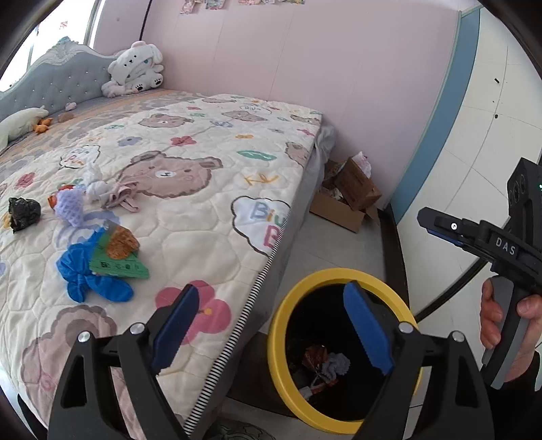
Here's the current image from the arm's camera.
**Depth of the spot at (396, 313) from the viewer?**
12.2 in

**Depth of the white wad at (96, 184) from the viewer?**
10.5 in

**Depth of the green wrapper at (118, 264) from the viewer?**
7.1 in

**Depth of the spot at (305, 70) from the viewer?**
47.3 in

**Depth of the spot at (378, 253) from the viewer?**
51.2 in

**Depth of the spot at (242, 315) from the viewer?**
9.0 in

